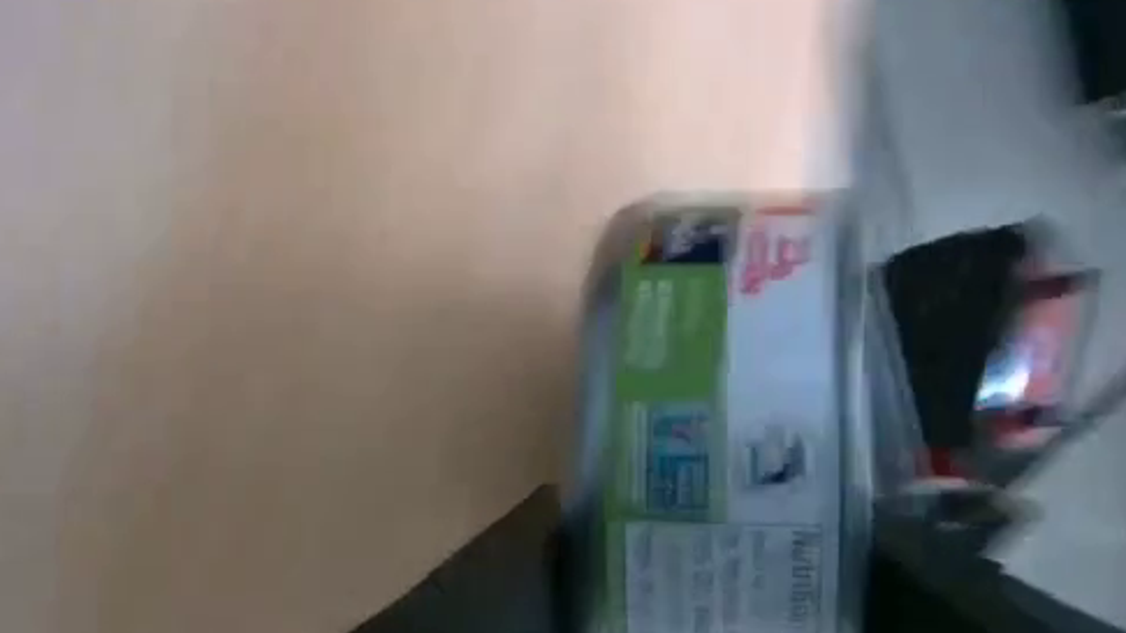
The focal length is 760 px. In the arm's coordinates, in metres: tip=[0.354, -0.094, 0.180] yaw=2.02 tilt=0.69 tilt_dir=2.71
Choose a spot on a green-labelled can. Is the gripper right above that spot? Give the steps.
Green-labelled can: pixel (721, 467)
Where the gripper would land: (573, 495)
Error right in the image ≈ -0.015 m (as if seen from straight overhead; perspective puts the point's pixel right of the landing spot)
Error up in the image ≈ 0.008 m
Image right, in the arm's axes = (cos(yaw), sin(yaw)) = (cos(2.02), sin(2.02)) = (-0.434, 0.901)
Image up, in the arm's axes = (-sin(yaw), cos(yaw)) = (-0.901, -0.434)
Move = error right × image right + error up × image up = -0.015 × (-0.434, 0.901) + 0.008 × (-0.901, -0.434) = (-0.001, -0.017) m
Goal = tip + move = (0.354, -0.094) + (-0.001, -0.017) = (0.353, -0.111) m
Length of the move = √((-0.001)² + (-0.017)²) = 0.017 m
Lined up (within 0.02 m)? 0.017 < 0.02, so yes
